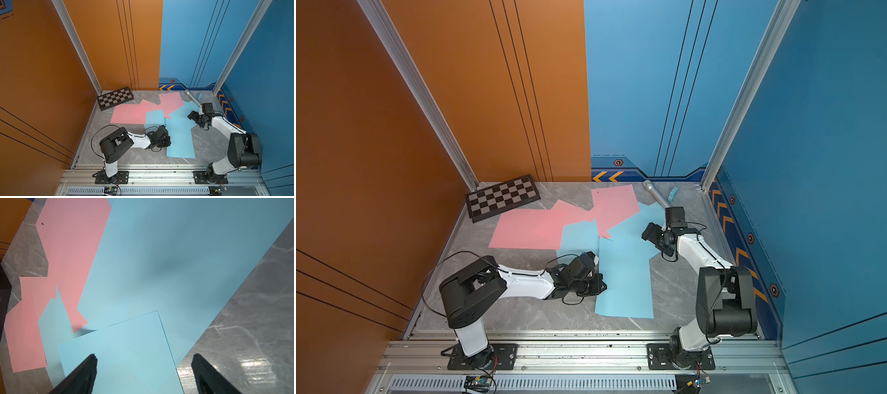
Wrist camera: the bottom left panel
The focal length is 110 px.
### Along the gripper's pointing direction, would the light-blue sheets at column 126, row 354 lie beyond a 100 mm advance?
no

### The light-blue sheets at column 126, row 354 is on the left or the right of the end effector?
left

